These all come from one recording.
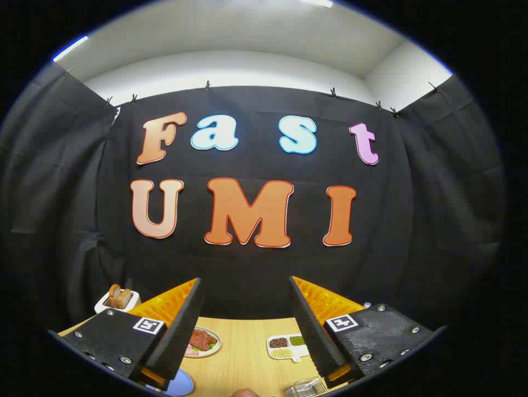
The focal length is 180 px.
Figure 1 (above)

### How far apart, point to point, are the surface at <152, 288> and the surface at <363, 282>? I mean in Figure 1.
1053 millimeters

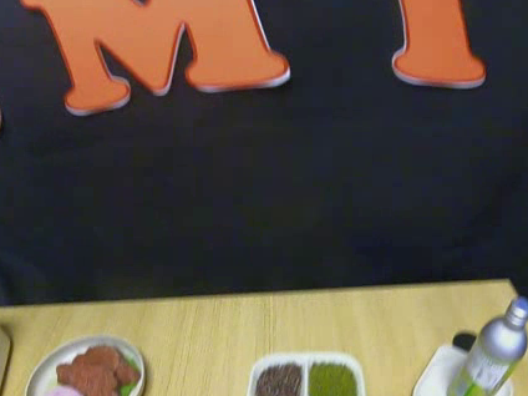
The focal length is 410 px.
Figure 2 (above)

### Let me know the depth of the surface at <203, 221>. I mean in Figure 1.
700 millimeters

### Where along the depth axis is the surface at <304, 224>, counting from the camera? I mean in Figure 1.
707 millimeters

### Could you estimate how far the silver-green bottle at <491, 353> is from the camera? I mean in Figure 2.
346 millimeters

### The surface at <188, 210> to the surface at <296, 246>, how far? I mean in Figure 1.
474 millimeters

